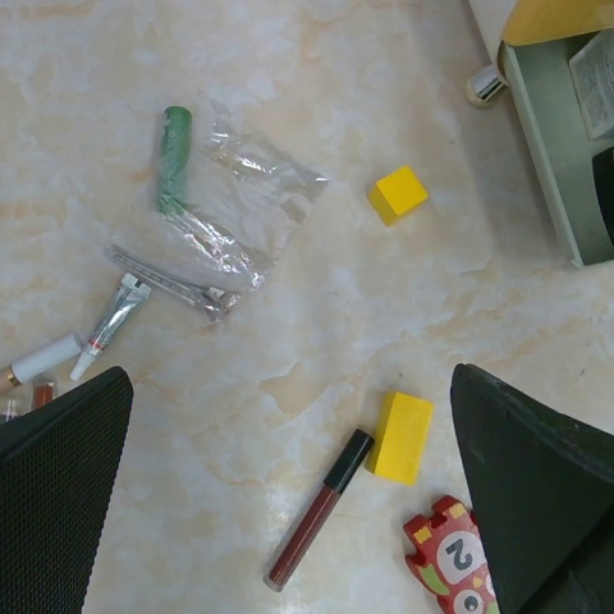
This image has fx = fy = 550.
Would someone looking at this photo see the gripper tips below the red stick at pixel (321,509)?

no

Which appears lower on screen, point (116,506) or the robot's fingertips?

point (116,506)

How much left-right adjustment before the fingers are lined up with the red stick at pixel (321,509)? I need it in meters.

0.018 m to the right

